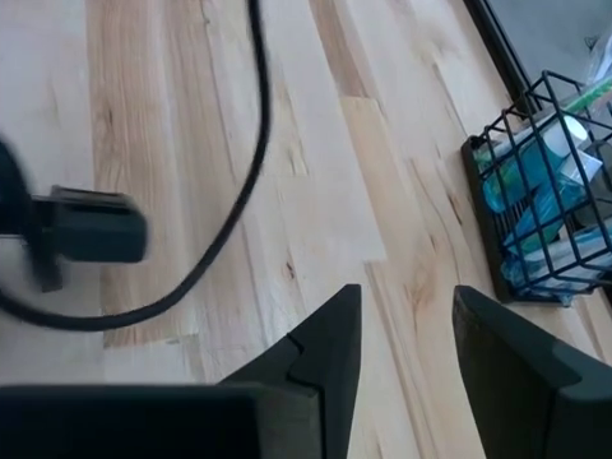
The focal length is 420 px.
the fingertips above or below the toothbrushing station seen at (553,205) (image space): Below.
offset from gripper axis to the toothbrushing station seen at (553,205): Right by 4.9 inches, down by 1.3 inches.
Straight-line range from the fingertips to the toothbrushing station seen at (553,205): 9.1 inches.
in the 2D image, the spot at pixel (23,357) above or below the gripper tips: Below.
